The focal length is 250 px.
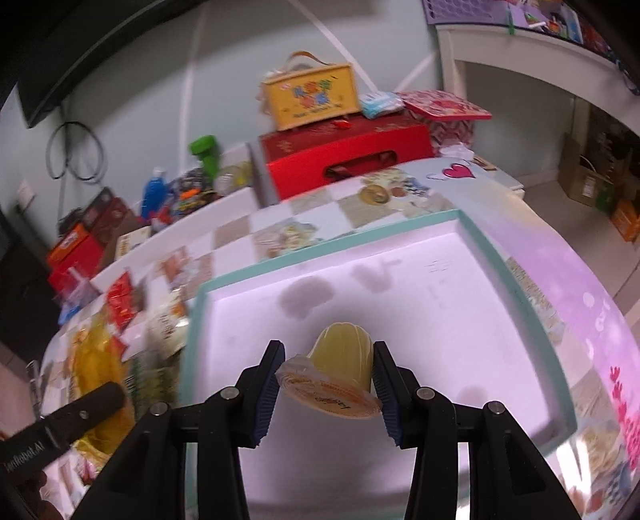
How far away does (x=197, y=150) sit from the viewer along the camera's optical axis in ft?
1.561

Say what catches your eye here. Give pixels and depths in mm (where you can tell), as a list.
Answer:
- tray (516, 296): 156 mm
- yellow jelly cup (340, 367): 96 mm
- red box (344, 155): 405 mm
- yellow case (311, 96): 432 mm
- yellow packet (96, 360)

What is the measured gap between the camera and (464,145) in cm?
47.8

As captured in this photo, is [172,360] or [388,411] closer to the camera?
[388,411]

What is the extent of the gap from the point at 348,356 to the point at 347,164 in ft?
1.321

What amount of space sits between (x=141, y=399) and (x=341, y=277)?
23.5 centimetres

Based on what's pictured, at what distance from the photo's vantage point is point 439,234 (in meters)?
0.237

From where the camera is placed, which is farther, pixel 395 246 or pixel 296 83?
pixel 296 83

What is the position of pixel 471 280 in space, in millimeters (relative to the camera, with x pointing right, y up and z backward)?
(136, 2, -200)

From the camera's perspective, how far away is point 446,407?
0.067 m

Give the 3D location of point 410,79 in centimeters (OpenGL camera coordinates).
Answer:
(25.2, 59.2, -50.5)

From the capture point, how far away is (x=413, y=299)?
0.205 metres

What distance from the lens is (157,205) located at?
0.516 meters

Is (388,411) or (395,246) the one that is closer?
(388,411)

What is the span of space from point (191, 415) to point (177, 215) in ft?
1.754

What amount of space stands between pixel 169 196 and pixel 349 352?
65.0 cm

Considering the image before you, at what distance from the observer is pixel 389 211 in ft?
0.951

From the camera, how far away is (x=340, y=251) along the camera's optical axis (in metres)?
0.242
